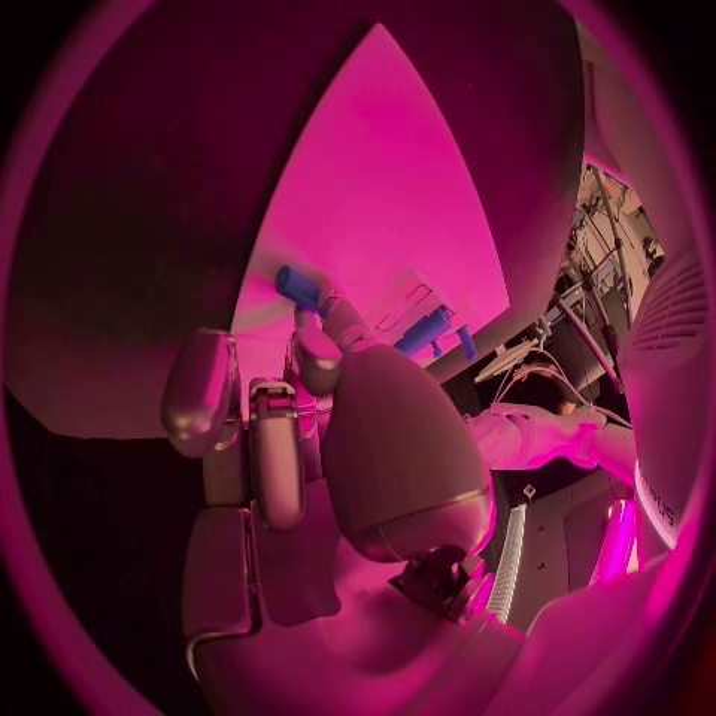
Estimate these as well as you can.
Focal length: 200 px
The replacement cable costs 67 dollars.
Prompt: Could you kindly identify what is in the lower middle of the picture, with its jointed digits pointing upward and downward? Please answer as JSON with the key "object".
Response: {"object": "robotic hand"}

Prompt: Measure how much further back the surface at (437, 349) is relative to the surface at (457, 305). Reply in plain English.
Response: The gap is 5.0 cm.

Prompt: So how much further back is the surface at (512, 413) than the board at (373, 196), then? Reply in plain English.
Response: 23.8 cm more distance.

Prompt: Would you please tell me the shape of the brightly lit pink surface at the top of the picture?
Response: It is roughly triangular, with curved sides and a pointed top.

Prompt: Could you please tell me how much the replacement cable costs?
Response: 67 dollars

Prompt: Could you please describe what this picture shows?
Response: Under strong pink lighting, a wide-angle wrist camera view shows a robotic hand with rounded metallic fingers in front of a bright pointed panel with several blue objects near it, and cables and equipment off to the right.

